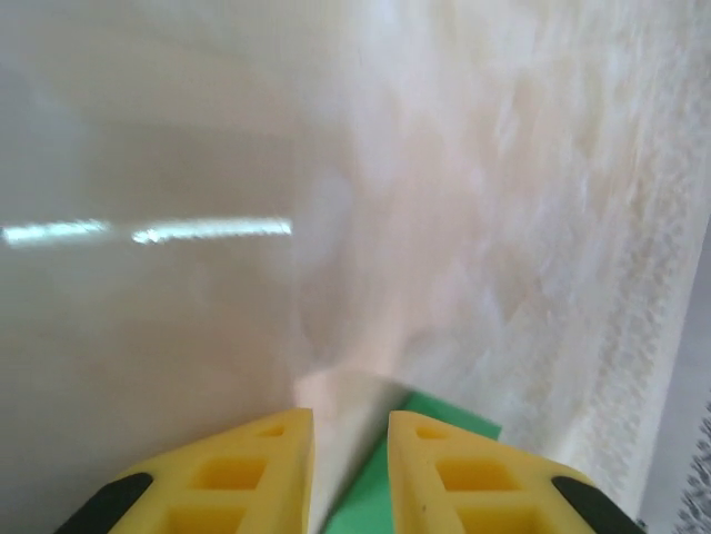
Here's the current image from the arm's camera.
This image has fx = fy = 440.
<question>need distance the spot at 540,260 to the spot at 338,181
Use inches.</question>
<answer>4.6 in</answer>
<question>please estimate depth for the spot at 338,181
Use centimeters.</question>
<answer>9.3 cm</answer>
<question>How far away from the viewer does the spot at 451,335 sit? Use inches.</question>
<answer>5.5 in</answer>
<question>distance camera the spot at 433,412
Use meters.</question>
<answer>0.129 m</answer>
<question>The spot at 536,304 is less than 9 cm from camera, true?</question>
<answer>no</answer>
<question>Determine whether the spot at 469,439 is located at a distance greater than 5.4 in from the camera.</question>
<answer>no</answer>
